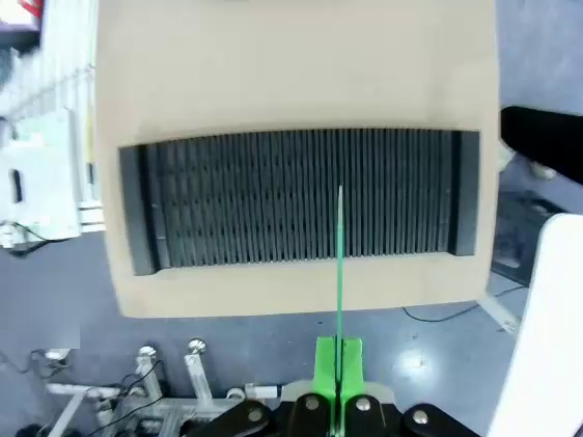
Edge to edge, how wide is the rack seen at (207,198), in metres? 0.177 metres, roughly.
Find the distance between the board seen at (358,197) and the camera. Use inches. It's 19.4 inches away.
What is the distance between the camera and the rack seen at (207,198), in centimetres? About 47.2 centimetres from the camera.
